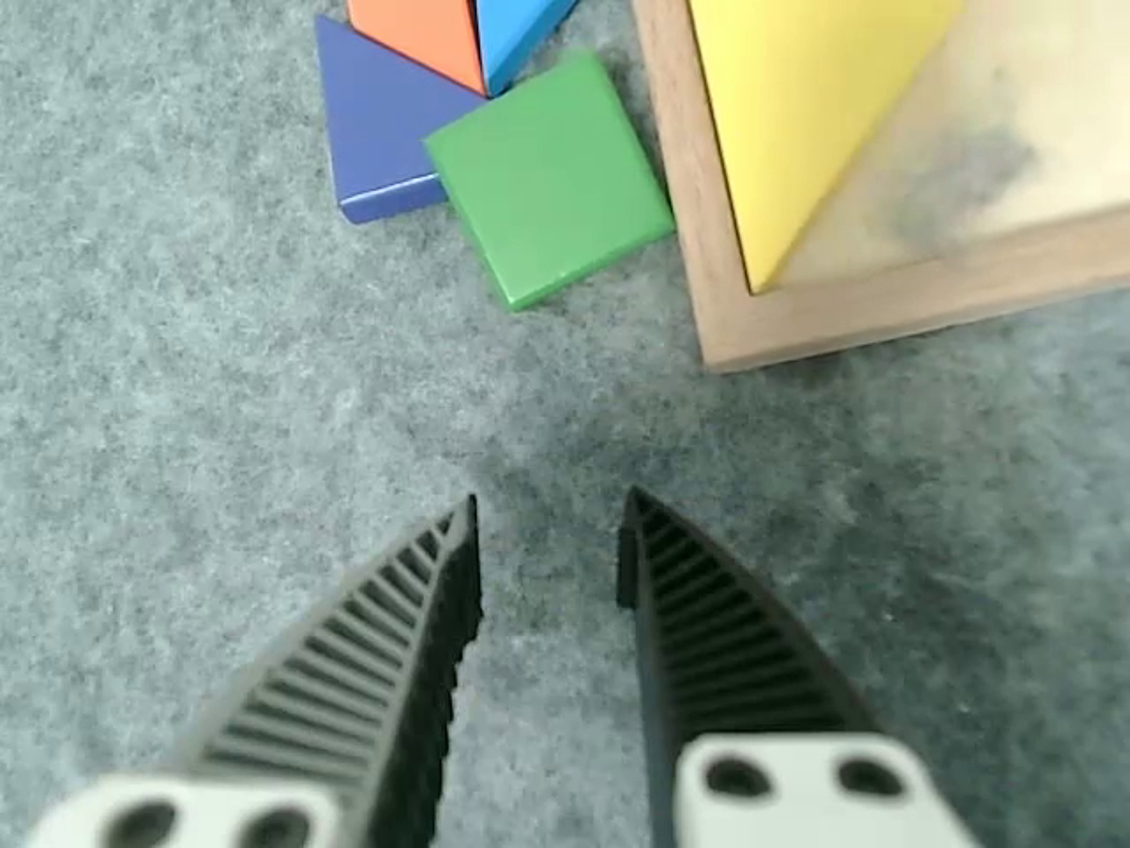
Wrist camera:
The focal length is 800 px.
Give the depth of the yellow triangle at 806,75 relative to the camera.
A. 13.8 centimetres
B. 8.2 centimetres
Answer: A. 13.8 centimetres
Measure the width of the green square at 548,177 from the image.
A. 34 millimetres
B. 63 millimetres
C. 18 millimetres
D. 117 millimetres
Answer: A. 34 millimetres
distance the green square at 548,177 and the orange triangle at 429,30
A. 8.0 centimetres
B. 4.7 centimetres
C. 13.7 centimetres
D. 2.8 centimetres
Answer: B. 4.7 centimetres
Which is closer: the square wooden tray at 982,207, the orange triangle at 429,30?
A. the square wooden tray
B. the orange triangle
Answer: A. the square wooden tray
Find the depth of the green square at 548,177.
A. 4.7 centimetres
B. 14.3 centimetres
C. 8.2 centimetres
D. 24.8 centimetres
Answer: B. 14.3 centimetres
